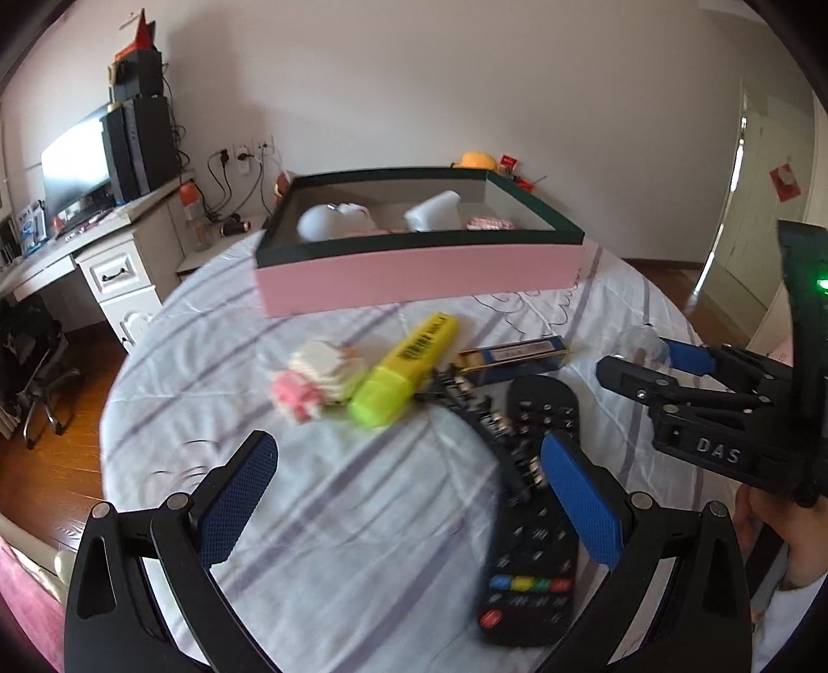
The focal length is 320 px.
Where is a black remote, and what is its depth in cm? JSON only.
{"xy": [524, 603], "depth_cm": 8.8}
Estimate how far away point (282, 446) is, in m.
0.155
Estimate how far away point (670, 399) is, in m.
0.105
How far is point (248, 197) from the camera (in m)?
1.129
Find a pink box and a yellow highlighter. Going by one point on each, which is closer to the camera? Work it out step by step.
Pink box: pixel (300, 276), depth ~ 22.3 cm
Yellow highlighter: pixel (395, 379), depth ~ 17.4 cm
Depths: 17.4 < 22.3
Closer: yellow highlighter
